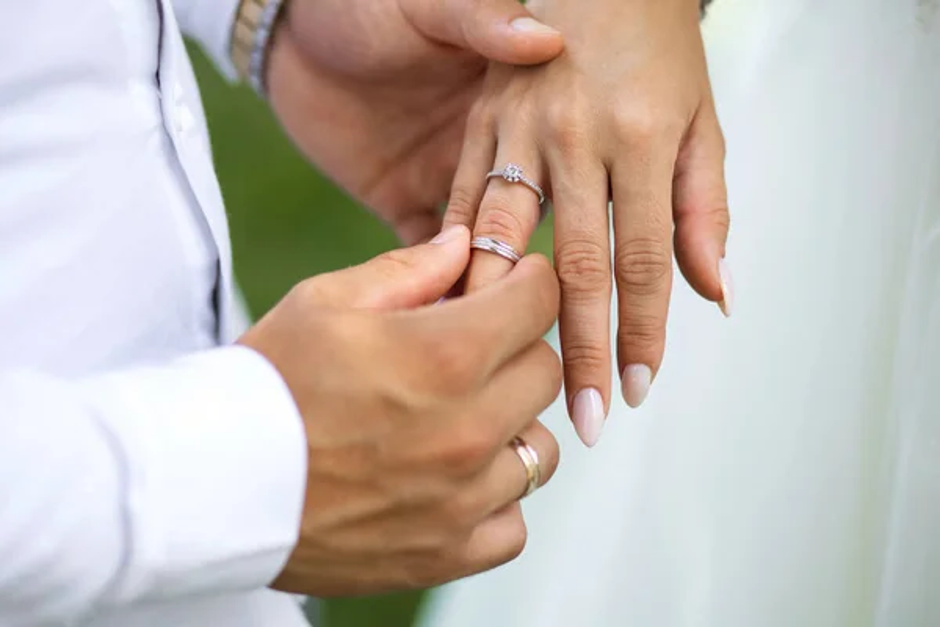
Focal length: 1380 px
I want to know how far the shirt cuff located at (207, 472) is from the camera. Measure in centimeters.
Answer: Around 44.9 centimeters
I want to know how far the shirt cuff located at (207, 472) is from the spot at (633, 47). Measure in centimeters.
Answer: Around 29.0 centimeters
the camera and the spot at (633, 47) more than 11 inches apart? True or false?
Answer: True
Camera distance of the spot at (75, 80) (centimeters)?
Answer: Around 52.9 centimeters
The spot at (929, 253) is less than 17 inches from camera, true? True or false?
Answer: False
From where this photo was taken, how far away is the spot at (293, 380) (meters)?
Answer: Around 0.468 meters
